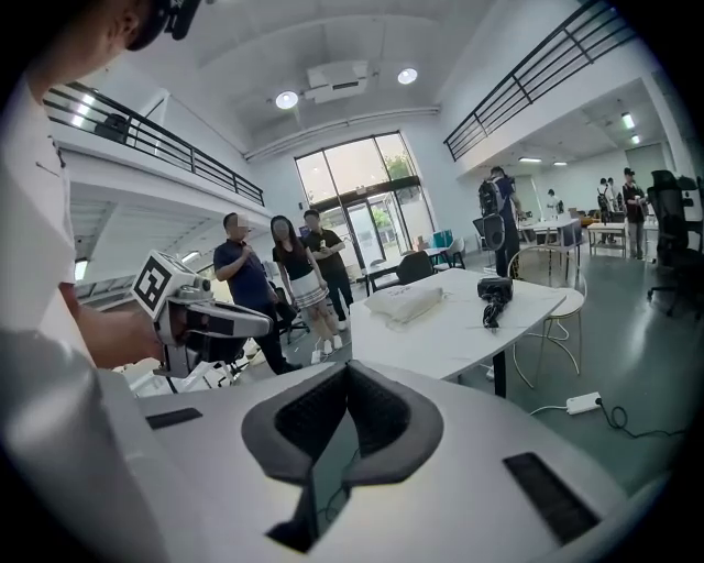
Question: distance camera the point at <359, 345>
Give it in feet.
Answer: 1.8 feet.

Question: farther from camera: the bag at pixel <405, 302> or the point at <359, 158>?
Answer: The point at <359, 158>.

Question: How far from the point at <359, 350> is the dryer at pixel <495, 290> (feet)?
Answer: 1.6 feet.

